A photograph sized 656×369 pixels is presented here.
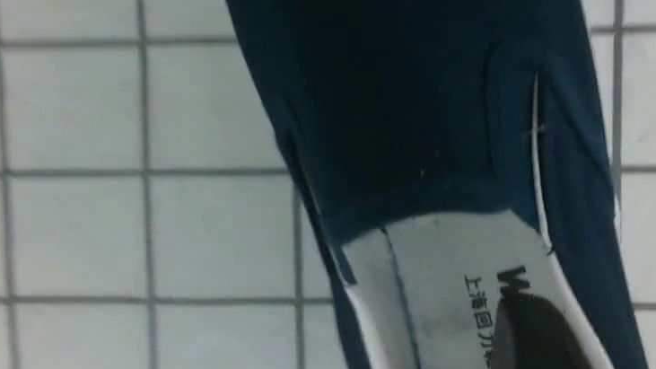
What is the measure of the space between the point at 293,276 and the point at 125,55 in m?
0.09

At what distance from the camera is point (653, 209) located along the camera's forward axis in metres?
0.24

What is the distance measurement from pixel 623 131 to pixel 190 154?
132mm

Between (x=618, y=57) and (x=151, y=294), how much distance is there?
0.533 ft

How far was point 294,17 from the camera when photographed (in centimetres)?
18.3

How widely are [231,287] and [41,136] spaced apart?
0.260ft

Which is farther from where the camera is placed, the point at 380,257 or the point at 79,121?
the point at 79,121

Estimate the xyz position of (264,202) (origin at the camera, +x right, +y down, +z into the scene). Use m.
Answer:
(-0.020, 0.006, 0.256)

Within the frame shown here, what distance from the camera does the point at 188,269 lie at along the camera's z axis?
0.26 m

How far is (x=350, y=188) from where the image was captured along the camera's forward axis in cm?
17.7

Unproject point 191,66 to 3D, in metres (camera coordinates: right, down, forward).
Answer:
(-0.043, -0.037, 0.256)

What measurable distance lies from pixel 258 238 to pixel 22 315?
84 millimetres

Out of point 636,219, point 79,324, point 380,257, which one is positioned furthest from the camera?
point 79,324

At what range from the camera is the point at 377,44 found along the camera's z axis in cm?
17.9

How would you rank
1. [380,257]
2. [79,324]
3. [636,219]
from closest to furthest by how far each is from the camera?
[380,257], [636,219], [79,324]

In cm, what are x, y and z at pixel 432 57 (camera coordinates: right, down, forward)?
(2.3, -2.8, 17.8)

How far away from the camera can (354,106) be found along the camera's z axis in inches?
7.05

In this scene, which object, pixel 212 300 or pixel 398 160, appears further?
pixel 212 300

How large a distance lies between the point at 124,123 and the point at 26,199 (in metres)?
0.04

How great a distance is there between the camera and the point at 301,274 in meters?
0.26

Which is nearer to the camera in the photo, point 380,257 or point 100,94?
point 380,257

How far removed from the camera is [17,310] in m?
0.27

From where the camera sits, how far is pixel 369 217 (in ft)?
0.57
